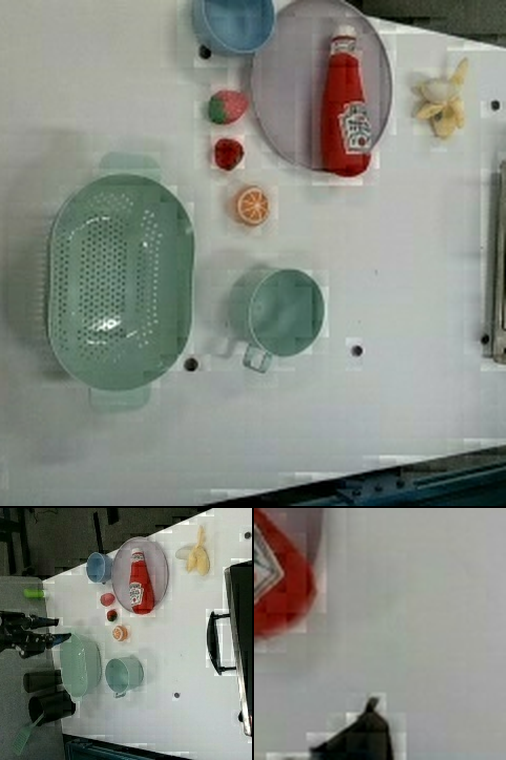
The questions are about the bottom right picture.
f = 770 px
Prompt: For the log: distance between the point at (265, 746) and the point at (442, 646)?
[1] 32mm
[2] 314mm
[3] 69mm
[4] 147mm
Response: 4

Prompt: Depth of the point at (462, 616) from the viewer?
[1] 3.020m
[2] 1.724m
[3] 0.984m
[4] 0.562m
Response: 4

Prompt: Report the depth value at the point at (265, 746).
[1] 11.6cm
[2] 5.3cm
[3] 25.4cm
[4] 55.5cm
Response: 4

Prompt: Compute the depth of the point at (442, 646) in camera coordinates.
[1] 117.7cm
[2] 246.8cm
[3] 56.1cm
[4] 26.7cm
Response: 3

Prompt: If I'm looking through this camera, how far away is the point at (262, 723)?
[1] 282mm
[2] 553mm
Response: 2

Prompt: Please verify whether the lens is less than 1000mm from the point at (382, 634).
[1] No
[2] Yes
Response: 2

